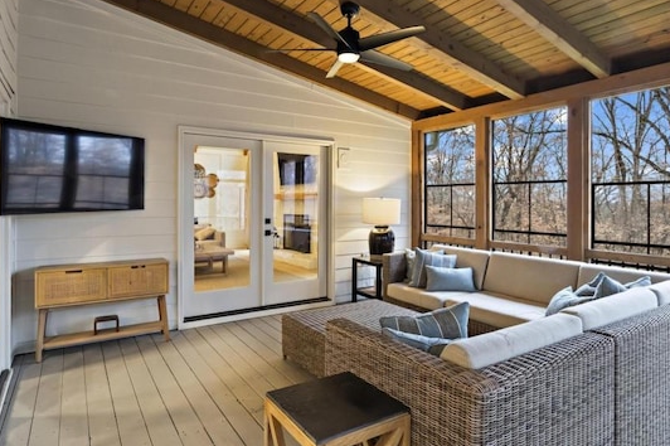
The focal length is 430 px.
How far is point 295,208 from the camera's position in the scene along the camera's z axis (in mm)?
5327

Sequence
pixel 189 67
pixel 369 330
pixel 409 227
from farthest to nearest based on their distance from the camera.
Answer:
pixel 409 227
pixel 189 67
pixel 369 330

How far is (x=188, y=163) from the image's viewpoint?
15.0ft

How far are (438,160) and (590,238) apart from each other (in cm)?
228

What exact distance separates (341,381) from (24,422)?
2.16 meters

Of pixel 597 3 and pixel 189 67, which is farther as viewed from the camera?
pixel 189 67

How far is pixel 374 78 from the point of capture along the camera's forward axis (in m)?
5.25

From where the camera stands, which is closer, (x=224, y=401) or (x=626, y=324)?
(x=626, y=324)

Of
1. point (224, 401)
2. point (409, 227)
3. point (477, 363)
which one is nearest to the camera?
point (477, 363)

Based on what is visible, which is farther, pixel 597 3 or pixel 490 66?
pixel 490 66

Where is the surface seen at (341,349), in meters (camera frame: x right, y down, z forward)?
(0.04, 0.62, 2.12)

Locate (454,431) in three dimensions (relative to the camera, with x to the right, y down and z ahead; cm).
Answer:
(42, 74, 152)

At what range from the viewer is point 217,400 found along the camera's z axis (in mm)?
2987

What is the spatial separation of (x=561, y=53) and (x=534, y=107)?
2.16ft

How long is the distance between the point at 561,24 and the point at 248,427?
384 cm

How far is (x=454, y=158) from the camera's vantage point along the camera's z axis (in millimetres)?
5603

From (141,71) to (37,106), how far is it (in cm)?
97

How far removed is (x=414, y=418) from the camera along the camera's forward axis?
1.68 metres

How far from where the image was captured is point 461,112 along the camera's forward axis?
5.30m

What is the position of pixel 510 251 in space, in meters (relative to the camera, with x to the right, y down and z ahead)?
(2.03, 0.32, 4.87)

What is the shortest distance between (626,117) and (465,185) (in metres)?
1.94

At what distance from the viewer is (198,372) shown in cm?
346

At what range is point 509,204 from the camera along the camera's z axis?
16.1ft
